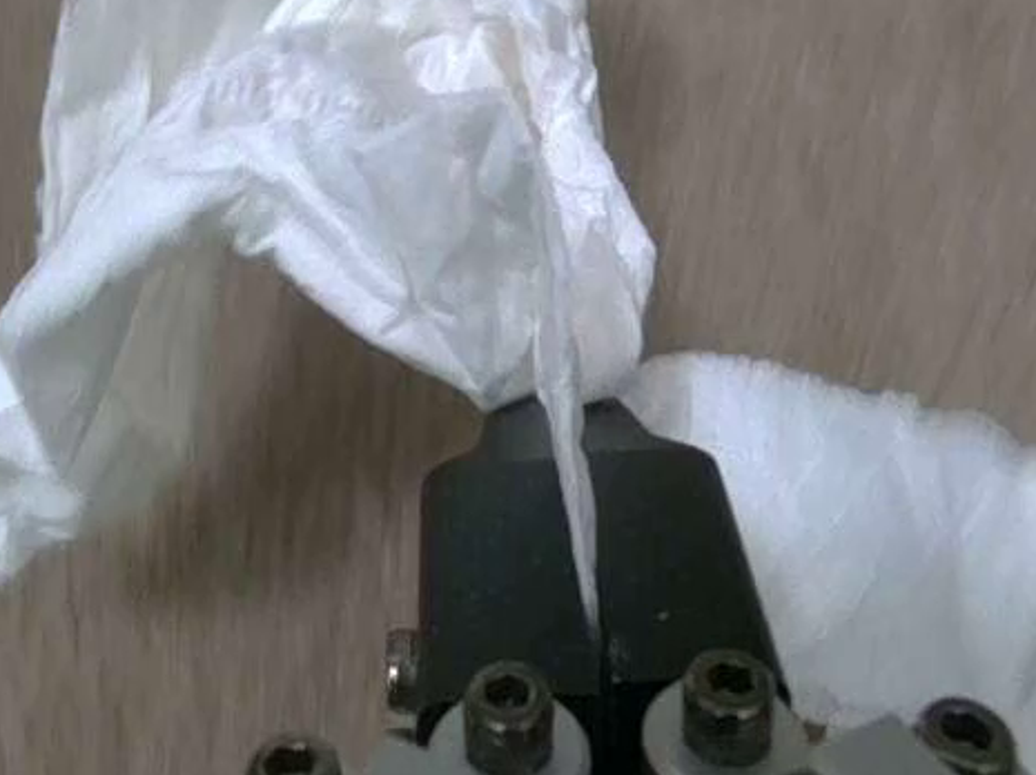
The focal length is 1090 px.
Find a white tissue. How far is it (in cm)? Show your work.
Location: (321, 59)
Opposite edges: (54, 59), (608, 164)
Size in the image = √((608 - 54)² + (164 - 59)²) = 564 px
True size ≈ 7.8 cm
Depth = focal length · true size / size in the image = 1090 · 7.8 / 564 = 15.1 cm
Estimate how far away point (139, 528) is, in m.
0.156
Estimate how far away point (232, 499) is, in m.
0.157
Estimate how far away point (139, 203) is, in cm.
13.8
